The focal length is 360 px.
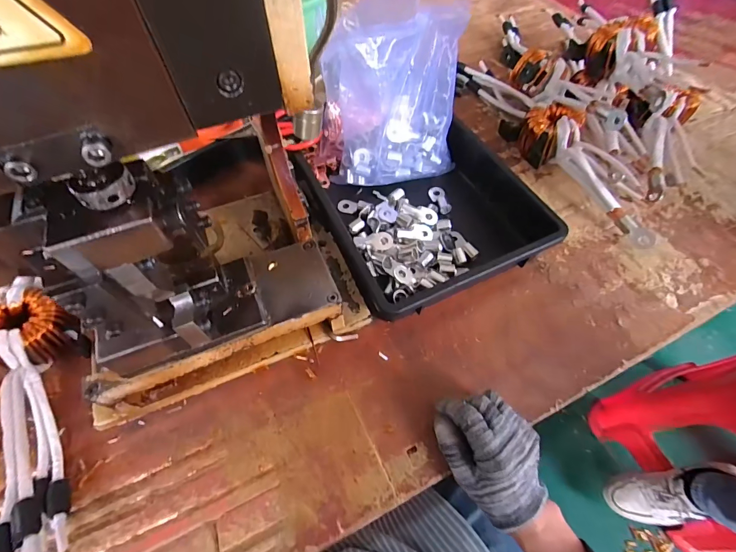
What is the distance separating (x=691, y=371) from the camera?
101.7 cm

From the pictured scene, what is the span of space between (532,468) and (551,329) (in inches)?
6.53

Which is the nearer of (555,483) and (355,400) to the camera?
(355,400)

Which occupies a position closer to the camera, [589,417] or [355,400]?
[355,400]

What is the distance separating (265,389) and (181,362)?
0.098m

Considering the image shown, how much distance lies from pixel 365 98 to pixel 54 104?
1.132ft

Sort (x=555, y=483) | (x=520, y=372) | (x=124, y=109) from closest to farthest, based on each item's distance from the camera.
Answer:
(x=124, y=109) → (x=520, y=372) → (x=555, y=483)

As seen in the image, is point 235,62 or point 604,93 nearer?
point 235,62

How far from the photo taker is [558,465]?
3.248 ft

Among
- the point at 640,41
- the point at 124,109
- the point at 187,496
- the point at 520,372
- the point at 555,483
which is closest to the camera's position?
the point at 124,109

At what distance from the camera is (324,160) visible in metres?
0.559

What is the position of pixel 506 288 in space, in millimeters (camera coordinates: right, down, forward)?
(171, 15, 458)

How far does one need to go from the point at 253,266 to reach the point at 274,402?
0.146 metres

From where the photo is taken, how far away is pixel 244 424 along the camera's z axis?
36.9 centimetres

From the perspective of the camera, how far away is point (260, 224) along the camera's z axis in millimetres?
469

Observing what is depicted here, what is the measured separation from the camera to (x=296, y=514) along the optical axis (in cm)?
33.1

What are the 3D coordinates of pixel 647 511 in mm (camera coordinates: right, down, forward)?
(609, 516, 827)

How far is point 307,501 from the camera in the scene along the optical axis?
33.6cm

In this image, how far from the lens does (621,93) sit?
2.036 feet

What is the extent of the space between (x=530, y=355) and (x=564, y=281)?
0.116 m

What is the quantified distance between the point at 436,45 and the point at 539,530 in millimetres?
514

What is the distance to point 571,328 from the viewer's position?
43.7cm

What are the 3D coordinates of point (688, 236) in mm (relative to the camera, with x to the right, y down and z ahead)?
(441, -56, 515)
